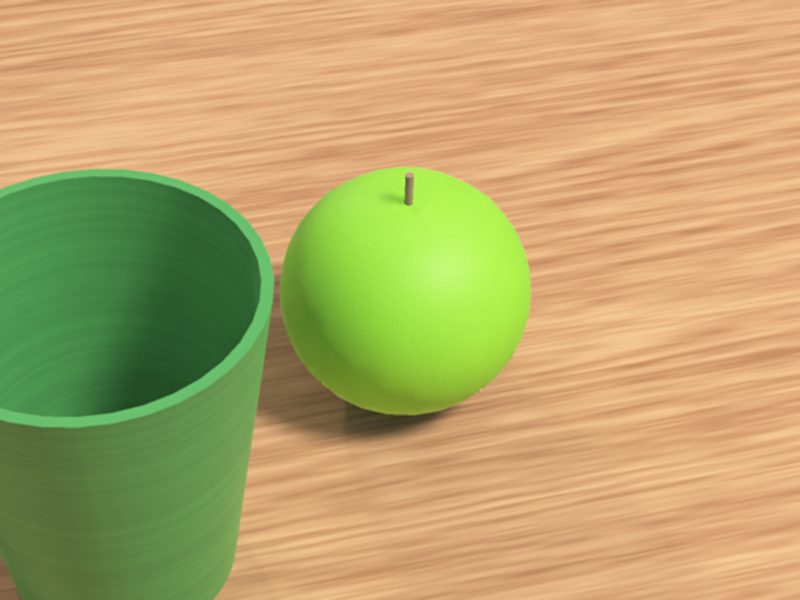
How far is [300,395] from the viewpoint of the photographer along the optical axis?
503 millimetres

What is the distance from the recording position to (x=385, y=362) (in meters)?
0.458

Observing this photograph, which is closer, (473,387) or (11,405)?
(11,405)

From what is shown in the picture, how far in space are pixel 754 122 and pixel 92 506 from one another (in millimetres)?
319

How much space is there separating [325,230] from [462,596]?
0.353 feet

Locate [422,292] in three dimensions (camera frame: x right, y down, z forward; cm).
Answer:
(0.6, -0.2, 45.2)

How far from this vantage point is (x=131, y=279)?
0.439 m

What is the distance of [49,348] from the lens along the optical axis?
1.462 feet

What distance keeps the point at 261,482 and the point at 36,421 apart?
127mm

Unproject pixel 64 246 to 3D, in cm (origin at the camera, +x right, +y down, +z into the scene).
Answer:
(-8.7, -1.4, 43.0)

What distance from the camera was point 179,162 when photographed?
581mm

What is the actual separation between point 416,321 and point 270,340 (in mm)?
81

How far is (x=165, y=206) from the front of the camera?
0.423 m

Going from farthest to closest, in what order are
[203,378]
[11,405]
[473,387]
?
[473,387] > [11,405] > [203,378]

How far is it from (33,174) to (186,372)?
0.506 ft

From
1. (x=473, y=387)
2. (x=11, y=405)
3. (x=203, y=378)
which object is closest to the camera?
(x=203, y=378)

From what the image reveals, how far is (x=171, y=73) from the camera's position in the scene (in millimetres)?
619

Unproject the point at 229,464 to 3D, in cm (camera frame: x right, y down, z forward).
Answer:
(-4.1, 4.0, 40.5)

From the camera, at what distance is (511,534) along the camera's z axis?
46.7 cm

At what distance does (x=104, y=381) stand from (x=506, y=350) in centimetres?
11.3

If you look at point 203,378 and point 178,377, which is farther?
point 178,377

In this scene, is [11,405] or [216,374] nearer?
[216,374]

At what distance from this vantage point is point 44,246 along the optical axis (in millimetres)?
428
